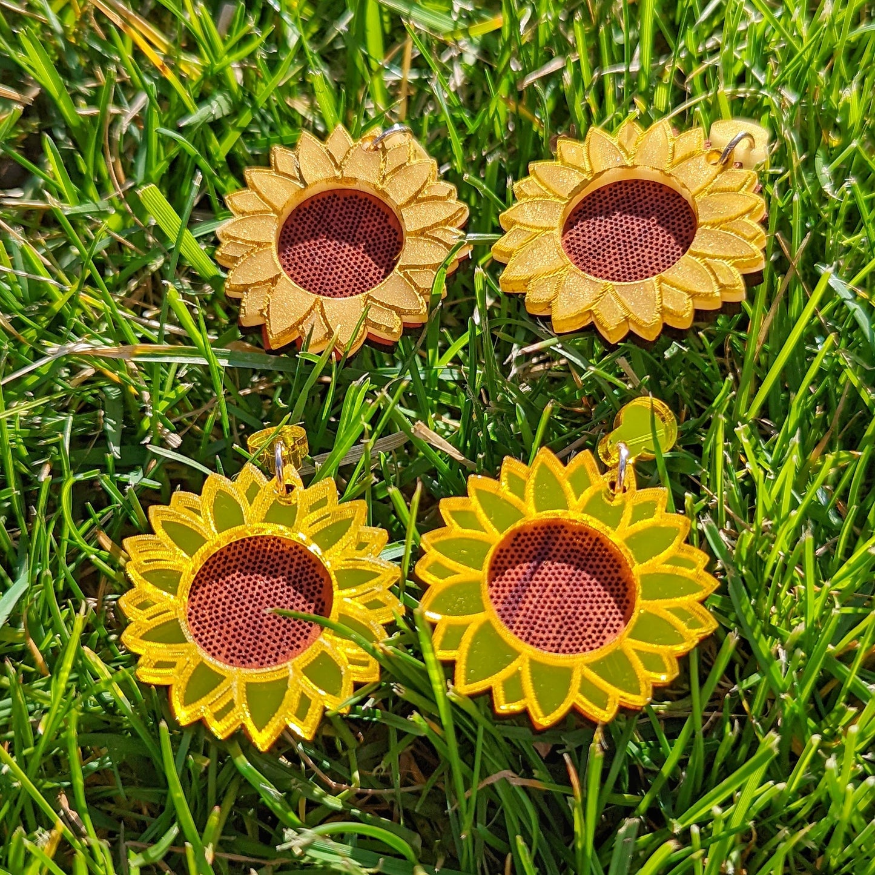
What gripper opening do I need for the dotted brown disc at <560, 586>? Roughly is fine.
=> 0.02 m
how wide the laser cut acrylic charm at <566, 580> is?
a) 0.04 m b) 0.02 m c) 0.03 m d) 0.07 m
=> a
